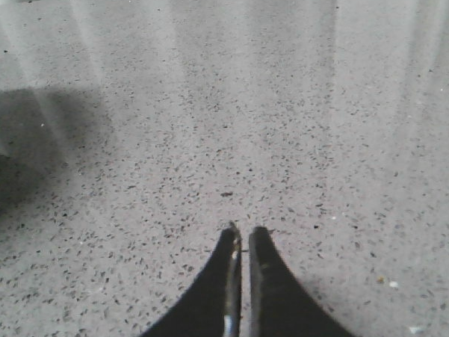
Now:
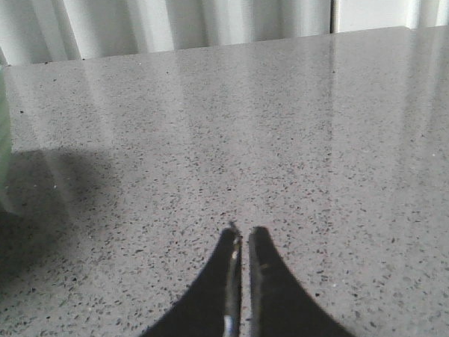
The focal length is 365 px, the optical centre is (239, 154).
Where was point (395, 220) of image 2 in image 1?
[399, 154]
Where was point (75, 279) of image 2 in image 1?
[65, 215]
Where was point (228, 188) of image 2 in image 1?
[224, 126]
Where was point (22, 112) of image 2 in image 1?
[5, 51]
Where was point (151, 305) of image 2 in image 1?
[144, 238]
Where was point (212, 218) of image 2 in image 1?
[207, 155]
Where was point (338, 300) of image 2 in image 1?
[337, 232]
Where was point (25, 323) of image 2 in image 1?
[14, 257]
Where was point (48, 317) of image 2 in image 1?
[38, 251]
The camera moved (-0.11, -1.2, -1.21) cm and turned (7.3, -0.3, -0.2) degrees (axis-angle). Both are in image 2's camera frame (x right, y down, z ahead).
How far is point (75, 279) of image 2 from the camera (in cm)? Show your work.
Match in image 1: (65, 215)
Lens distortion: small
Without the rotation = (65, 215) rotated by (-7.3, 0.3, 0.2) degrees = (62, 263)
Parallax in y = 263 − 279 = -16 px
Pixels from centre = 263 − 154 = 109 px
Depth = (focal length × move down − pixels from centre × move ahead) / parallax = (365 × (-1.2) − 109 × (-1.21)) / (-16) = (-438 − (-131.89)) / (-16) = -306.11 / (-16) = 19.1 cm
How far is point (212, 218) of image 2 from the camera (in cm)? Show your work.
Match in image 1: (207, 155)
Lens distortion: small
Without the rotation = (207, 155) rotated by (-7.3, 0.3, 0.2) degrees = (209, 202)
Parallax in y = 202 − 218 = -16 px
Pixels from centre = 202 − 154 = 48 px
Depth = (focal length × move down − pixels from centre × move ahead) / parallax = (365 × (-1.2) − 48 × (-1.21)) / (-16) = (-438 − (-58.08)) / (-16) = -379.92 / (-16) = 23.7 cm
